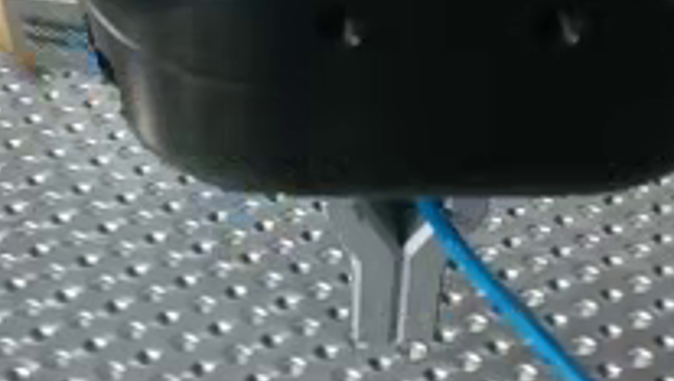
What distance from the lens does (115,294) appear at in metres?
0.37

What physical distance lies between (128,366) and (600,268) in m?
0.19

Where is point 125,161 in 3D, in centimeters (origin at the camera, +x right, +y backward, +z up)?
(-9.3, -43.5, 1.3)

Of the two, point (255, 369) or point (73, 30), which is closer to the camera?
point (73, 30)

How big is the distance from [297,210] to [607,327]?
0.13 meters

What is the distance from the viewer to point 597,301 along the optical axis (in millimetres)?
387

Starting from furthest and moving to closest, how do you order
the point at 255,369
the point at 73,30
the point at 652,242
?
the point at 652,242 → the point at 255,369 → the point at 73,30

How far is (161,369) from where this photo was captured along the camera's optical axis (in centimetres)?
34.5

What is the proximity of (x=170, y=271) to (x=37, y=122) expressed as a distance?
121 mm

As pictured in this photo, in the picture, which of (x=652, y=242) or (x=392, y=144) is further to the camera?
(x=652, y=242)

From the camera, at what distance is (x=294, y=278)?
0.39 m

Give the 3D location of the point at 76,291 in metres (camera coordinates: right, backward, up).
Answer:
(-0.099, -0.373, -0.038)

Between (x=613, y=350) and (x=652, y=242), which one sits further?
(x=652, y=242)

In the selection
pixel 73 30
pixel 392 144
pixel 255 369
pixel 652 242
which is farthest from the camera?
pixel 652 242

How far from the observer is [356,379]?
0.35 meters

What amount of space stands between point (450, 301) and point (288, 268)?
6.5 cm

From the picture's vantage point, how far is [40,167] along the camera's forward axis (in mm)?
428

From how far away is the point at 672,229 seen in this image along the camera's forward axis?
423mm

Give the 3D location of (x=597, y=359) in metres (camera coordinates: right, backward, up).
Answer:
(0.096, -0.362, -0.062)

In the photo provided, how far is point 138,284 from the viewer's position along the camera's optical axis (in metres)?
0.38

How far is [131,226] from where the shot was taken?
402 mm

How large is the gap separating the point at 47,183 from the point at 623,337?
24.3cm

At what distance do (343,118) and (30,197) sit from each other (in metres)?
0.35
